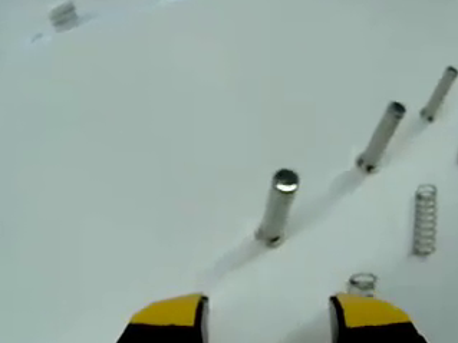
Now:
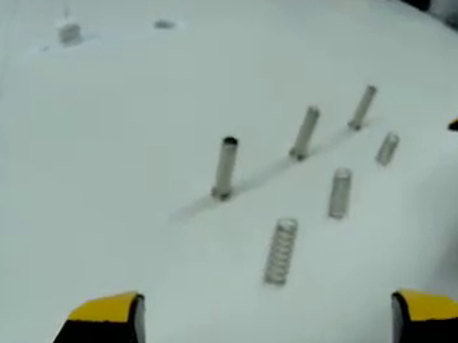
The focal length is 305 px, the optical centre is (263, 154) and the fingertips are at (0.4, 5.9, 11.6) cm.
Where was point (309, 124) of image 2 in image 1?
[389, 125]
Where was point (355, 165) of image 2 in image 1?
[435, 175]
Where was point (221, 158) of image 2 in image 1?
[272, 196]
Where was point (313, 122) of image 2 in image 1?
[395, 123]
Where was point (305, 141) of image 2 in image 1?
[380, 148]
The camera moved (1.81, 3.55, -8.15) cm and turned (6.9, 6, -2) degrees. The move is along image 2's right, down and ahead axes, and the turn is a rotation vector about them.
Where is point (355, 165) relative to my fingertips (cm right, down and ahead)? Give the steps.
Match in image 1: (435, 175)
Lens distortion: large, but it has little effect on this depth
With the camera's turn undone = (435, 175) rotated by (-6.9, -6, 2) degrees = (396, 216)
Parallax in y = 216 - 165 = 51 px
Pixels from centre = 216 - 154 = 62 px
Depth = (focal length * move down - pixels from centre * move ahead) / parallax = (305 * 3.55 - 62 * (-8.15)) / 51 = (1082.75 - (-505.3)) / 51 = 1588.05 / 51 = 31.1 cm
Right of the camera ≈ 9.7 cm
Down from the camera ≈ 1.2 cm
From the fingertips = (right, down, depth) - fingertips = (9.7, 1.2, 31.1) - (0.4, 5.9, 11.6) = (9.3, -4.7, 19.5) cm
Between the fingers? no
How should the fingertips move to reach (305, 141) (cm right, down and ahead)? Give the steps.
Match in image 1: (380, 148)
Lens distortion: small
With the camera's turn undone = (380, 148) rotated by (-6.9, -6, 2) degrees = (345, 188)
Parallax in y = 188 - 141 = 47 px
Pixels from centre = 188 - 154 = 34 px
Depth = (focal length * move down - pixels from centre * move ahead) / parallax = (305 * 3.55 - 34 * (-8.15)) / 47 = (1082.75 - (-277.1)) / 47 = 1359.85 / 47 = 28.9 cm
Right of the camera = (x - centre x) * depth / focal length = (305 - 263) * 28.9 / 305 = 4.0 cm
Down from the camera = (y - centre y) * depth / focal length = (141 - 154) * 28.9 / 305 = -1.2 cm
From the fingertips = (right, down, depth) - fingertips = (4.0, -1.2, 28.9) - (0.4, 5.9, 11.6) = (3.6, -7.1, 17.3) cm
Between the fingers? no
